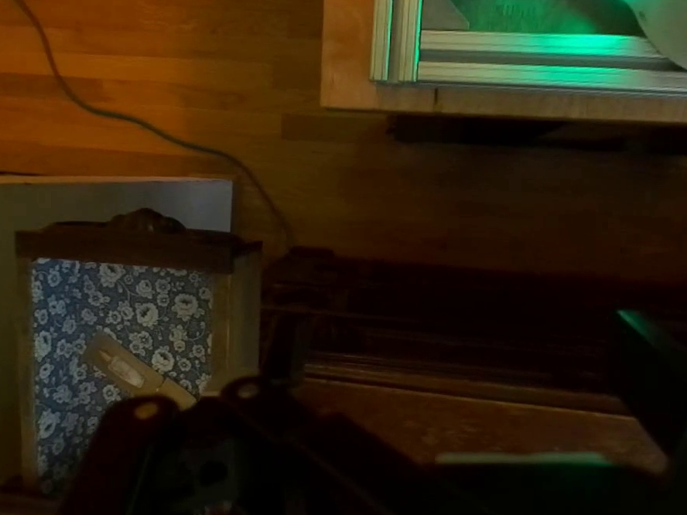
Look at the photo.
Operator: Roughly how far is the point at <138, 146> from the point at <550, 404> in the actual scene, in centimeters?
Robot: I'd say 124.2 centimeters.
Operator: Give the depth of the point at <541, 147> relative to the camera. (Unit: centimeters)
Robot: It's 127.4 centimeters away.
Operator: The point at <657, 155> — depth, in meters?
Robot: I'd estimate 1.232 meters.
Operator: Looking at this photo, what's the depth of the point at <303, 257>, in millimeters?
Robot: Looks like 1272 millimeters.
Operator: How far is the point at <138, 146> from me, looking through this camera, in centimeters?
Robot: Approximately 143.0 centimeters.
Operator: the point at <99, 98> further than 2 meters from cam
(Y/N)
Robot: N
